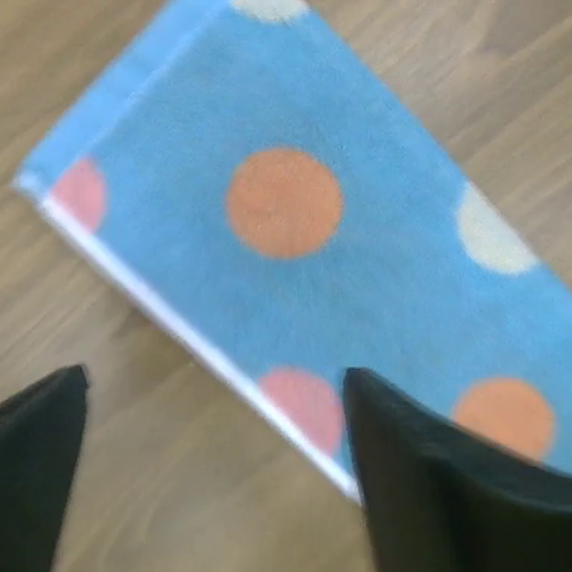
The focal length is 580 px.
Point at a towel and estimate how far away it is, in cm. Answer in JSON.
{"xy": [352, 247], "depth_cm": 24.4}
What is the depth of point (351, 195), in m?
0.241
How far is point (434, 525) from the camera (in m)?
0.081
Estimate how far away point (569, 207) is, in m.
0.252
